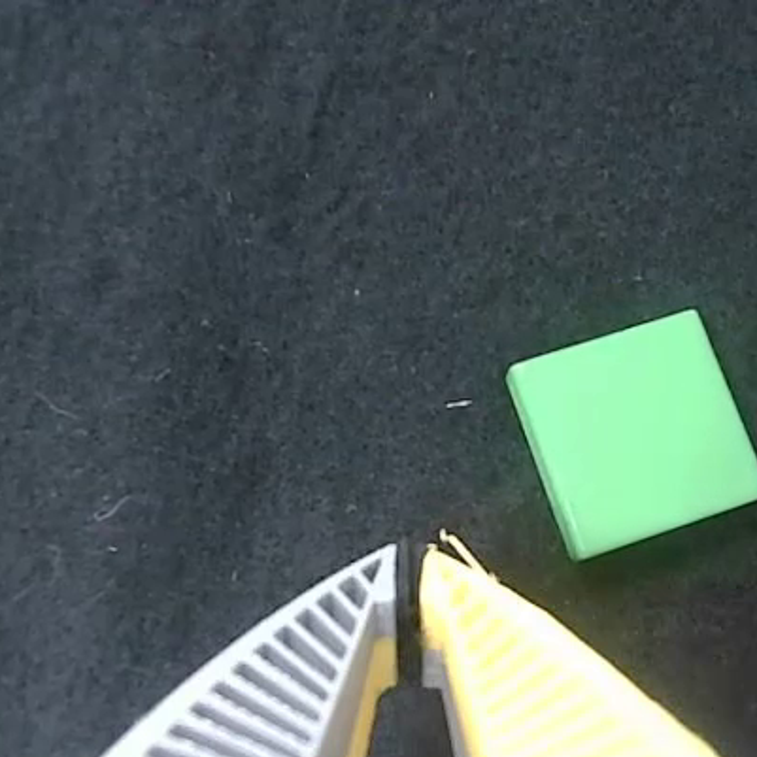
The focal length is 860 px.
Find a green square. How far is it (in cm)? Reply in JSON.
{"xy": [637, 431], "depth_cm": 14.5}
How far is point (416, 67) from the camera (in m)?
0.163
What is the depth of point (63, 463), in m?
0.148
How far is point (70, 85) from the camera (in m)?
0.159
